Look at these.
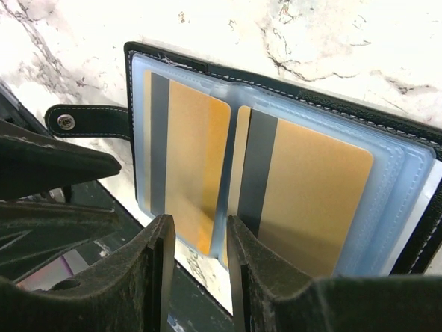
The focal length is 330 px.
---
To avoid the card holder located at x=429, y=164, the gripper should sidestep left.
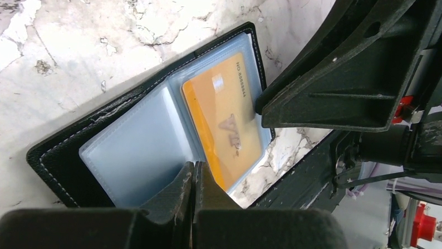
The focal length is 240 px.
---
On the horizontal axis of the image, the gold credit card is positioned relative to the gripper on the right.
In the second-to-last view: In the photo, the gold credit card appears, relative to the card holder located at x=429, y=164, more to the left.
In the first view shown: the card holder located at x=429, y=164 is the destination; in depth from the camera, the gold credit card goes closer
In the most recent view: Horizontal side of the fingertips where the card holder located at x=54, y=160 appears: left
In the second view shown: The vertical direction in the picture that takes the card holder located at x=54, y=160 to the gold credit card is up.
